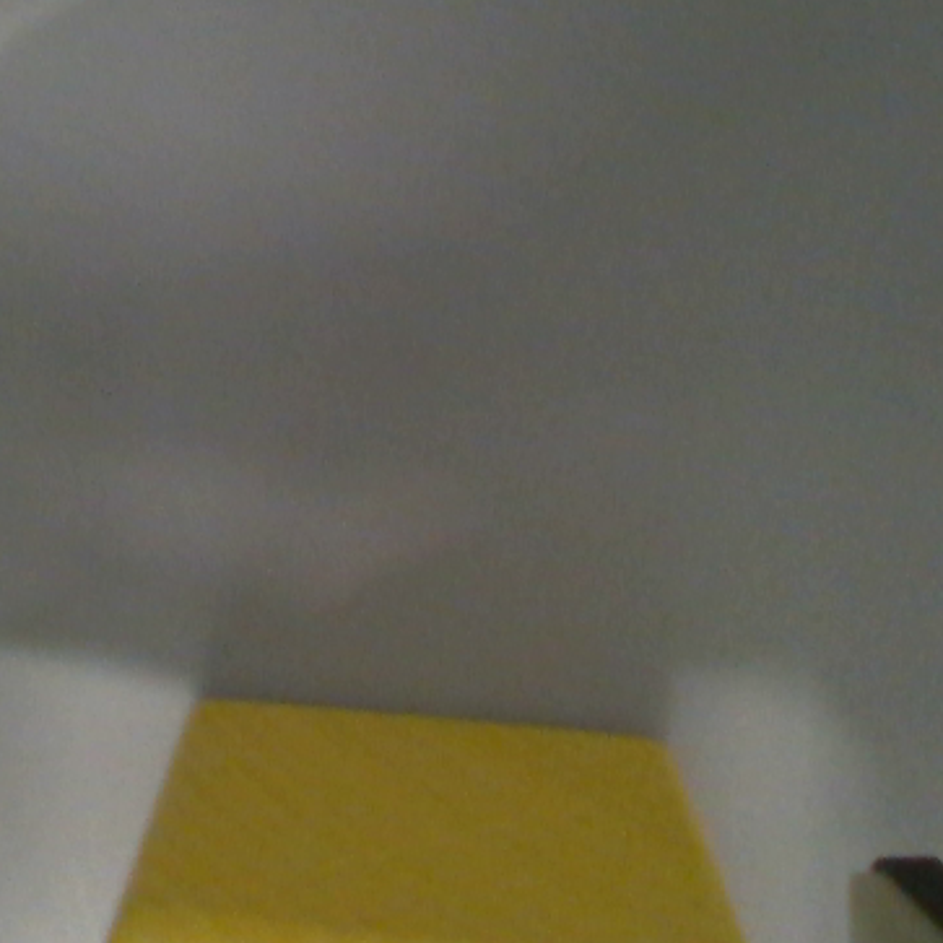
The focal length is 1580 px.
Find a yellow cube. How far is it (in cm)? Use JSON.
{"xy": [310, 829], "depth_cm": 11.9}
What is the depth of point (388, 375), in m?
0.14
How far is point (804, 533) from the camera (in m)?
0.14
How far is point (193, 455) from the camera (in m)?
0.14
